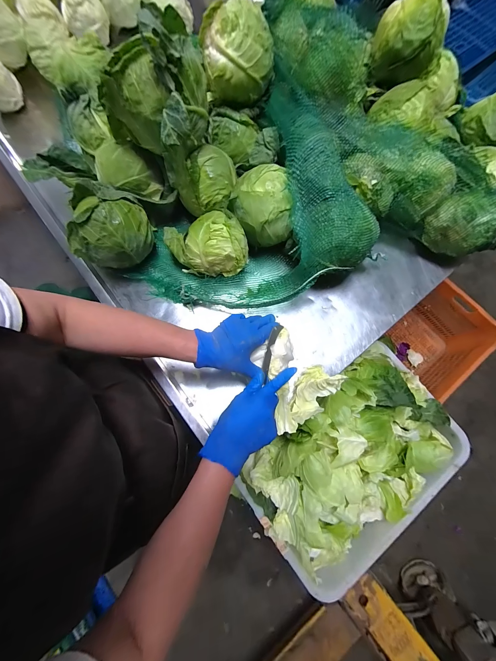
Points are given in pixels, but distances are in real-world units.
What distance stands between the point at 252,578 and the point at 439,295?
1.80 meters

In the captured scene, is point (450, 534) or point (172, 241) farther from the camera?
point (450, 534)

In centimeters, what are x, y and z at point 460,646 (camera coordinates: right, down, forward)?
(81.8, 121.7, 93.3)

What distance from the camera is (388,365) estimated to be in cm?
73.2

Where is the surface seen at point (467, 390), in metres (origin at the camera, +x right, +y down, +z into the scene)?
(1.336, 0.368, 1.476)

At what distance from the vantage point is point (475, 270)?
5.787 ft

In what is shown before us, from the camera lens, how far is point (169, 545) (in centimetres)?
29.2

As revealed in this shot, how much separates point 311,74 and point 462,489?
1.99m

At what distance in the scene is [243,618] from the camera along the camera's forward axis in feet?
3.90

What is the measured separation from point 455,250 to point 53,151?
0.95m

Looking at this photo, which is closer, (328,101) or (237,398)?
(237,398)

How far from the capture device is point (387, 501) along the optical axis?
0.69 metres

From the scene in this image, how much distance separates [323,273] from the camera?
0.51 m

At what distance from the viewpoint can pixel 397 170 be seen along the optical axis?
514 mm

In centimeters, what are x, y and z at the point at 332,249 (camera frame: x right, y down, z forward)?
(17.0, -16.2, 48.6)

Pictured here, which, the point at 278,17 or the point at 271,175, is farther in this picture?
the point at 278,17

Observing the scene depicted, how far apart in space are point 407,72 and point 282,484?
1065 mm

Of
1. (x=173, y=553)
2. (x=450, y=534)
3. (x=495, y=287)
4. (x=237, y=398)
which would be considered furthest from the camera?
(x=495, y=287)

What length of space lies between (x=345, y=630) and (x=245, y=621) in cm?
47.5

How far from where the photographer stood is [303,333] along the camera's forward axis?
576 mm

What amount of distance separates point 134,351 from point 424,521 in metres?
2.03

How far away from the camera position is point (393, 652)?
2.989 feet

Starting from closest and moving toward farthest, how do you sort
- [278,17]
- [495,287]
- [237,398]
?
[237,398], [278,17], [495,287]
